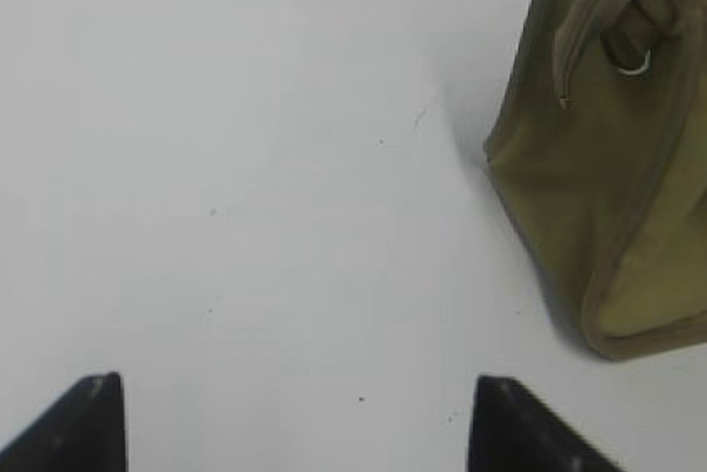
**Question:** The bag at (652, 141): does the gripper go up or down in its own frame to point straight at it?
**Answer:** down

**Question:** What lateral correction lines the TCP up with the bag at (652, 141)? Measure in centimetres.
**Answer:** right by 15.3

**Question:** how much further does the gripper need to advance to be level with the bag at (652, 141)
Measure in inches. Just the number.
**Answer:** 9.3

